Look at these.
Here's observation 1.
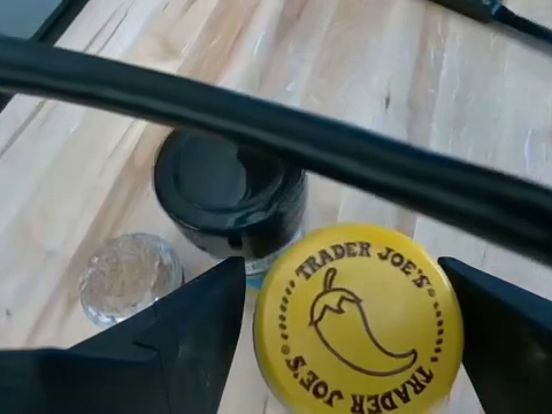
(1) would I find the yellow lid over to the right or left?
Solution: right
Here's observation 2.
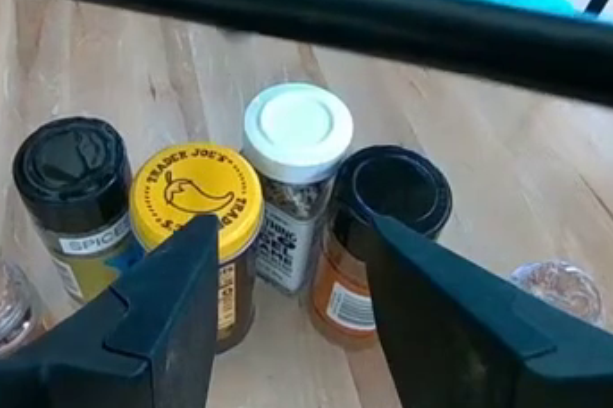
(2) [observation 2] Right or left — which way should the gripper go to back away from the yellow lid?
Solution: right
